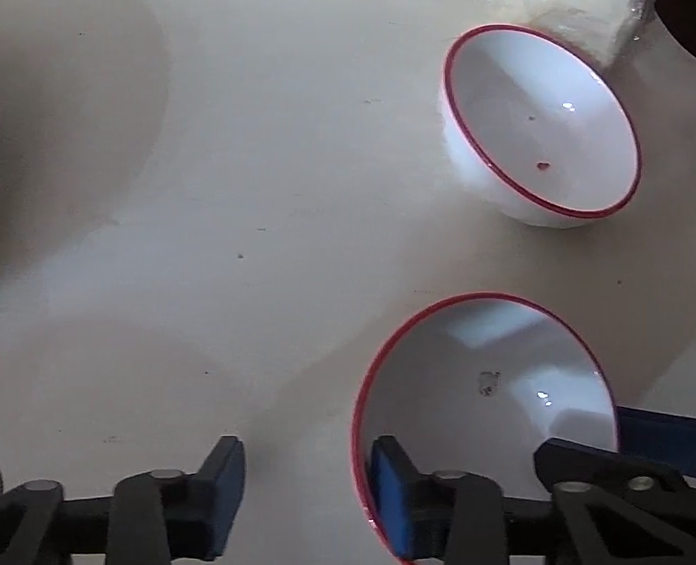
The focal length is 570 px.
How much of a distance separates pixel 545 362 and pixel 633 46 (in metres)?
0.232

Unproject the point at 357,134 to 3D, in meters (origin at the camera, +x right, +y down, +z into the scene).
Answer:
(0.004, -0.059, 0.224)

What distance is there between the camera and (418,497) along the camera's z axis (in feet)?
0.333

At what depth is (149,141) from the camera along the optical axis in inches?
7.94

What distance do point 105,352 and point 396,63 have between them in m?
0.171

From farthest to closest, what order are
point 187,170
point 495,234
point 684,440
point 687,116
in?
point 687,116, point 495,234, point 187,170, point 684,440

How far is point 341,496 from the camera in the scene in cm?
17.6

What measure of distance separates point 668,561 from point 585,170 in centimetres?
19.8

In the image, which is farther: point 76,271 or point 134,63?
point 134,63

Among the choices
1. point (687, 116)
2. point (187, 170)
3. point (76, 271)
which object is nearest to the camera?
point (76, 271)

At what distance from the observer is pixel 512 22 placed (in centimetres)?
24.0

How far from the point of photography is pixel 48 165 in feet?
0.619

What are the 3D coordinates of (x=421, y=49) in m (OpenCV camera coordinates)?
(0.035, -0.108, 0.249)

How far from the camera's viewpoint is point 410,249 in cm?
21.2

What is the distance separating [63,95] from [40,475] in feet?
0.475

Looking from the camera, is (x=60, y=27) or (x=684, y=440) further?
(x=60, y=27)

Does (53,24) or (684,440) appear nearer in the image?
(684,440)

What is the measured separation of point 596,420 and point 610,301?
78 millimetres

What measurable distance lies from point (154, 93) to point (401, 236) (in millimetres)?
112

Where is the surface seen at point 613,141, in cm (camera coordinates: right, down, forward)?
(11.3, -6.1, 22.1)

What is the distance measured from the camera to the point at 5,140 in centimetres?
18.8

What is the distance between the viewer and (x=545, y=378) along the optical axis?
178 mm

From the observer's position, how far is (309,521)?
0.560ft
